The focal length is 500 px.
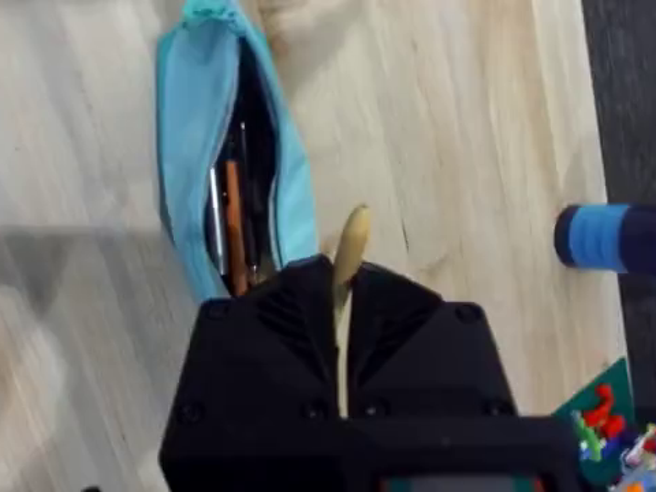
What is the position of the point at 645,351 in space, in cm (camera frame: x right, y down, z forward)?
(143.5, 47.9, 223.4)

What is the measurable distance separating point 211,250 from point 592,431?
509 mm

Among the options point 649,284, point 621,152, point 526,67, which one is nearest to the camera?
point 526,67

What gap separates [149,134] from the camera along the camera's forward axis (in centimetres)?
35.2

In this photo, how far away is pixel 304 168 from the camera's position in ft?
1.051

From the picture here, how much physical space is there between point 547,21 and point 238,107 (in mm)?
397

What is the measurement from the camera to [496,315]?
532 mm

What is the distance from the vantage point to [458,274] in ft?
1.644

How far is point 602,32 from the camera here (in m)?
1.950

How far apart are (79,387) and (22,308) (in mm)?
65

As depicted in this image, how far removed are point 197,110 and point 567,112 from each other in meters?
0.451

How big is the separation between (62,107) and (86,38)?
1.91 inches

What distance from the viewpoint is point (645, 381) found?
2.248 metres

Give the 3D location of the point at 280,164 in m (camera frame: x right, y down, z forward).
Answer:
(-0.029, -0.051, 0.311)

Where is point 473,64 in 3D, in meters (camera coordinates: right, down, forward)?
(0.145, -0.181, 0.494)

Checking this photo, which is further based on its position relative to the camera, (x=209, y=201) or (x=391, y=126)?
(x=391, y=126)

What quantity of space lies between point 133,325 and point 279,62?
228 millimetres

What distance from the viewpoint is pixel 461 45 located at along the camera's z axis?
0.485m

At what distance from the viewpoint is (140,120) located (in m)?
0.348

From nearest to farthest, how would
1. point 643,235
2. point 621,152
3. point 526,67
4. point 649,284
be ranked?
point 643,235 → point 526,67 → point 621,152 → point 649,284

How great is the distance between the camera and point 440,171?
0.482 metres

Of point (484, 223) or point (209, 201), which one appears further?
point (484, 223)

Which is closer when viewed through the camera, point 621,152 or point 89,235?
point 89,235
